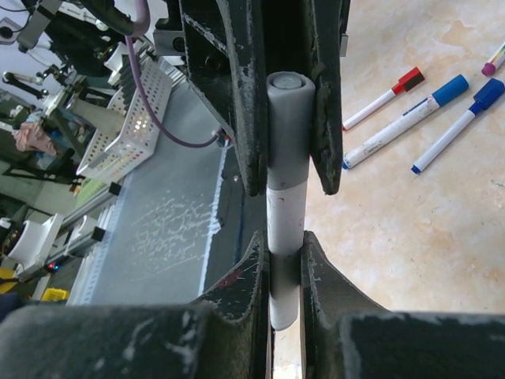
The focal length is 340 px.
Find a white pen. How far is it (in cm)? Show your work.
Pixel: (491, 91)
Endpoints: (412, 170), (500, 82)
Size in the image = sqrt((500 - 412)^2 + (170 - 82)^2) = 124 px
Physical size: about 10.4 cm
Depth = focal length * physical size / size in the image = 340 * 10.4 / 124 = 28.5 cm
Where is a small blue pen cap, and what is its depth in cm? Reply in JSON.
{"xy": [457, 86], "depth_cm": 31.7}
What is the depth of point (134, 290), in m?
0.553
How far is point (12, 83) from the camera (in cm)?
263.3
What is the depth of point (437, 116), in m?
0.330
